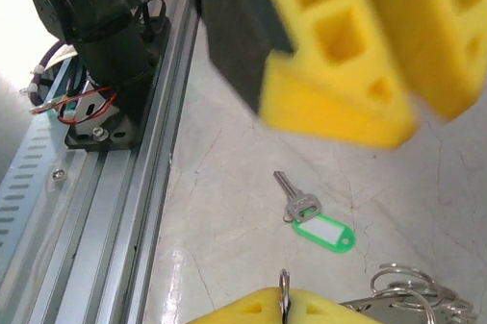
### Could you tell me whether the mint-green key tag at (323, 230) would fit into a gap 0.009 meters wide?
no

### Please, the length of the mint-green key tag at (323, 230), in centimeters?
roughly 3.9 centimeters

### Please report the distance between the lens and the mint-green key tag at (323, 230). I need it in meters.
roughly 0.282 meters

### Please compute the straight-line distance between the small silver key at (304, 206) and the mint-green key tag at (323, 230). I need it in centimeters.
roughly 2.5 centimeters

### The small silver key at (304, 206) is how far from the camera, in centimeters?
roughly 29.4 centimeters

